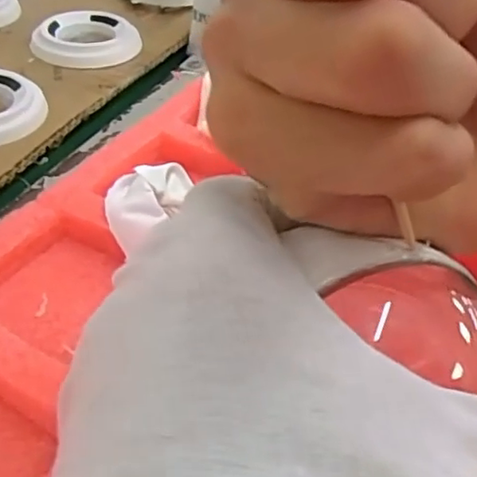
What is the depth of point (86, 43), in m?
0.39
